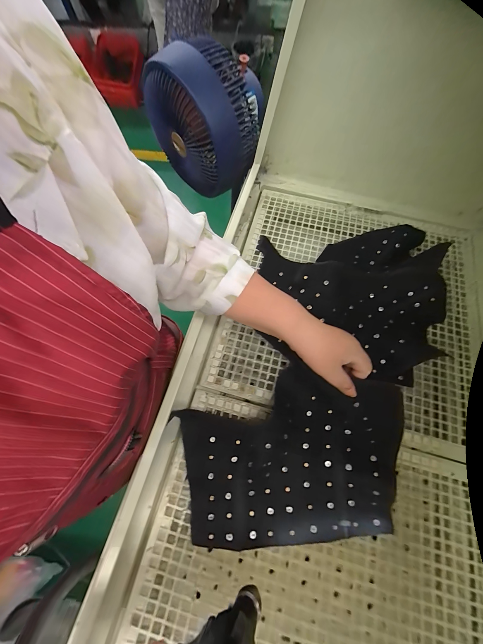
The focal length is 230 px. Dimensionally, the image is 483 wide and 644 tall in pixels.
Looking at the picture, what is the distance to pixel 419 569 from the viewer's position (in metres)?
0.290

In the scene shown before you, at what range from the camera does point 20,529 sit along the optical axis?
15.8 cm

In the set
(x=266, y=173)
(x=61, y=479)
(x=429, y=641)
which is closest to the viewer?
(x=61, y=479)

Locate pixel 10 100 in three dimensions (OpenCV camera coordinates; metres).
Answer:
(-0.114, -0.109, 0.115)

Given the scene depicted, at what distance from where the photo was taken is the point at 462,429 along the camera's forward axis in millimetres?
348

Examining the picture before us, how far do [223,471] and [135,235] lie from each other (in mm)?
314

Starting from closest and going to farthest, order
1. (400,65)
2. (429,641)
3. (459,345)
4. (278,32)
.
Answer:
(429,641) < (400,65) < (459,345) < (278,32)

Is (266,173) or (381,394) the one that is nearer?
(381,394)

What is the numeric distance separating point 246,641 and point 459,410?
1.293 ft

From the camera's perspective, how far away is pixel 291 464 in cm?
32.6

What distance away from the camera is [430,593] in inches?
11.12

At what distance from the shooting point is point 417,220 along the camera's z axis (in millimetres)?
486

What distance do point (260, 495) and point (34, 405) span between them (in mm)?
292

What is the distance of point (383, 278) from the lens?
0.410 meters

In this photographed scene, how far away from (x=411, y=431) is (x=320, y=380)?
14.9 centimetres

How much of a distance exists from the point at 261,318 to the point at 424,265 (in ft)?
0.992

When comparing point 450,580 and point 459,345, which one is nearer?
point 450,580

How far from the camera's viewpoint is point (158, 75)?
15.80 inches

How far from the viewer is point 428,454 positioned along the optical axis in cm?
33.6

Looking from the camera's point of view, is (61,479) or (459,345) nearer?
(61,479)

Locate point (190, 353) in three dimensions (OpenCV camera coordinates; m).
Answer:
(-0.078, 0.048, 0.355)

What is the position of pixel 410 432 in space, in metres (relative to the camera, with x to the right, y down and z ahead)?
(0.251, 0.163, 0.345)

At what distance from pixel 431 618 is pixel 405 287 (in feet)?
1.385
